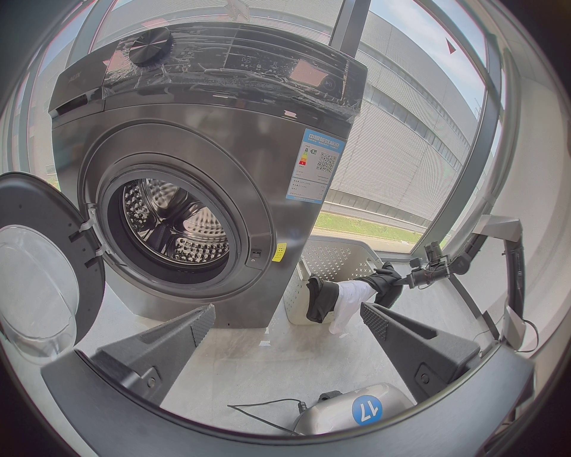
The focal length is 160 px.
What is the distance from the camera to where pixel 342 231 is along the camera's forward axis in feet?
3.495

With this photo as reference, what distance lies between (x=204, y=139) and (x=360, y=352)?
0.973 m

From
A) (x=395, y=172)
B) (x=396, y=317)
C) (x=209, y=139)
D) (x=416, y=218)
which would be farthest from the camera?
(x=416, y=218)

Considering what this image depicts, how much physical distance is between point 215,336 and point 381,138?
126.5cm

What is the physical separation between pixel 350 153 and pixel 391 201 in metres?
0.511

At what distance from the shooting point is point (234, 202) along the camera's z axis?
0.255 metres

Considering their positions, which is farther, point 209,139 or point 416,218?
point 416,218

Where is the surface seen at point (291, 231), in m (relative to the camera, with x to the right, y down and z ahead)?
(0.012, 0.006, 0.305)

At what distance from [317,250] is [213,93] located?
2.215 ft

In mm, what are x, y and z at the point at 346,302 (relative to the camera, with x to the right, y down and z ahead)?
(207, 249, 471)

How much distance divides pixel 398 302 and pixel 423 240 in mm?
852

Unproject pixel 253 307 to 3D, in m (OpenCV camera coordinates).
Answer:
(-0.103, 0.262, 0.470)

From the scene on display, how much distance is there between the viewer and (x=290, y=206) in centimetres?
27.1

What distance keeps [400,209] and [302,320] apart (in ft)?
3.489

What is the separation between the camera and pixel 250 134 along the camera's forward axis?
190mm

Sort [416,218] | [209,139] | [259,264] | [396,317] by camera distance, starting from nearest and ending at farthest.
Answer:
[396,317] → [209,139] → [259,264] → [416,218]

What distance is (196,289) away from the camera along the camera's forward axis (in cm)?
38.2

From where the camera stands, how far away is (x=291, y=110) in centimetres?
17.5

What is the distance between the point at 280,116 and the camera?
17.9 cm

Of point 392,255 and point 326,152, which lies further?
point 392,255

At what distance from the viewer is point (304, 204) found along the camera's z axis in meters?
0.273

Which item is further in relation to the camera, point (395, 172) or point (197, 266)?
point (395, 172)

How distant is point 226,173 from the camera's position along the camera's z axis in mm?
221
